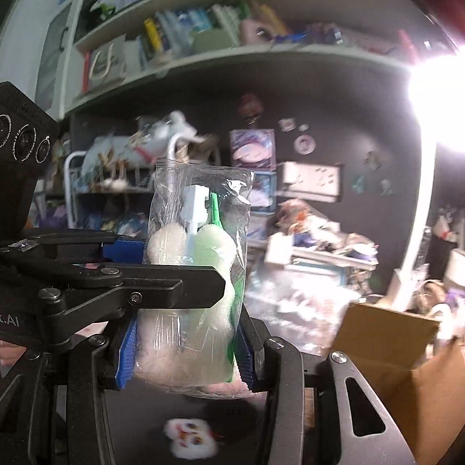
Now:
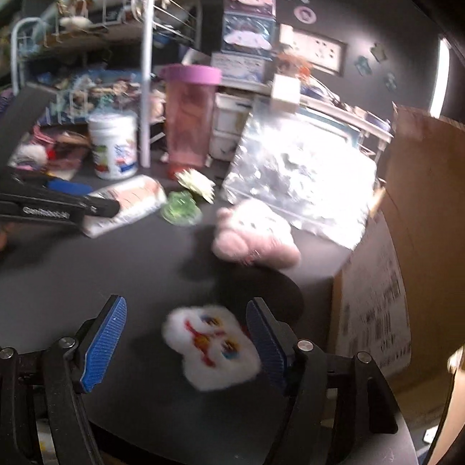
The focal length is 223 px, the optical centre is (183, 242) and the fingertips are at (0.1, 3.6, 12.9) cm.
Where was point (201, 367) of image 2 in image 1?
[180, 447]
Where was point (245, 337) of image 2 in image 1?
[210, 437]
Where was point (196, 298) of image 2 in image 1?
[190, 413]
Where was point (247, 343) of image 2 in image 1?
[209, 440]
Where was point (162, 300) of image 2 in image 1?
[169, 412]
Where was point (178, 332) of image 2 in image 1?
[172, 429]
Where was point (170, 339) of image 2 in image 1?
[167, 432]
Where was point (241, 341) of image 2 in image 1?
[205, 439]
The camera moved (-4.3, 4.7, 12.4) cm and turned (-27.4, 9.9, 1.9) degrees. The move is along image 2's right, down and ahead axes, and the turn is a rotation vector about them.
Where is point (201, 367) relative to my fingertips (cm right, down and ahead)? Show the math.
Match in image 1: (180, 447)
Lens distortion: too large to triangulate
Depth by eye ≈ 11.0 cm
Right of the camera ≈ 1.0 cm
Down from the camera ≈ 7.0 cm
From the fingertips = (right, down, depth) - fingertips = (1.0, 7.0, 11.0) - (0.1, 3.6, 12.9) = (0.9, 3.4, -1.9) cm
Between the fingers? no
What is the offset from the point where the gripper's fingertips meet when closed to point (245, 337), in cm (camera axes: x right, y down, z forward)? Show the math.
Match in image 1: (210, 437)
Lens distortion: too large to triangulate
Depth by eye ≈ 12.9 cm
Right of the camera ≈ 4.0 cm
Down from the camera ≈ 6.0 cm
From the fingertips = (right, down, depth) - fingertips = (4.0, 6.0, 12.9) - (0.1, 3.6, 12.9) = (3.9, 2.4, 0.0) cm
Between the fingers? no
